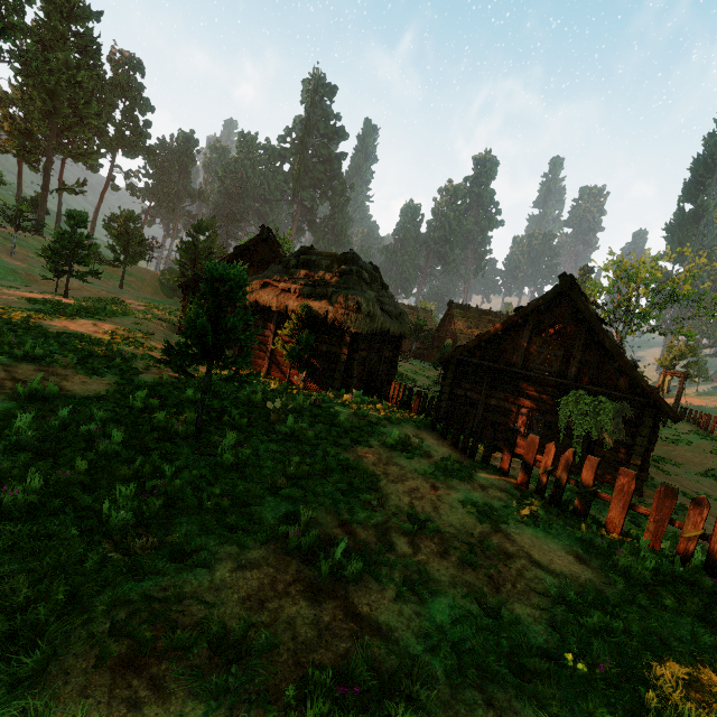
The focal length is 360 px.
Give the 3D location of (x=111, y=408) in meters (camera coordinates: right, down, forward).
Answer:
(-5.49, 1.11, 7.97)

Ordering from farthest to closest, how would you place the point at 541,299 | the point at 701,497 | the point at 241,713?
the point at 541,299 > the point at 701,497 > the point at 241,713

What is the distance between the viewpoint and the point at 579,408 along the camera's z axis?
14.6 metres

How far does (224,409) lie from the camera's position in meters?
9.27

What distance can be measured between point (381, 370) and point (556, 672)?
15.7 meters

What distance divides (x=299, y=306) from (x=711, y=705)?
44.5ft

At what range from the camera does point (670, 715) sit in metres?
3.17

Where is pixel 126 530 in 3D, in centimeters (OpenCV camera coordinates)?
(-277, 205, 427)

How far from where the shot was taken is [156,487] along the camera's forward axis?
16.7ft

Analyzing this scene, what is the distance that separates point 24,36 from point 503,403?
56.7m

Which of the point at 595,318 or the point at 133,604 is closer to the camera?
the point at 133,604

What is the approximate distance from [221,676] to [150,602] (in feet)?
3.45

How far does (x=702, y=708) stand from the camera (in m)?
3.35

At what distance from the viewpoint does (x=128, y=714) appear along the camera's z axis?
2.55 meters

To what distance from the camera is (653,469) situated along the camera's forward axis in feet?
59.8

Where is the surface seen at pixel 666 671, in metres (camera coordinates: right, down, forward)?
(3.14, 3.20, 3.67)

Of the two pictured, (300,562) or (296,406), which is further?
(296,406)

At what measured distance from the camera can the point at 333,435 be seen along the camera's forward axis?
29.6 ft

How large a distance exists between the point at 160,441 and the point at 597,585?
738 centimetres

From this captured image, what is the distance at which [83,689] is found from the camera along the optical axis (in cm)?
264

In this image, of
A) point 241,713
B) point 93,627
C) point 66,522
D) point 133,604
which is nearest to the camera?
point 241,713

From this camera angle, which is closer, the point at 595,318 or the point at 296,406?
the point at 296,406

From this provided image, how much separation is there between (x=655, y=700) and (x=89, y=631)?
4.99 metres
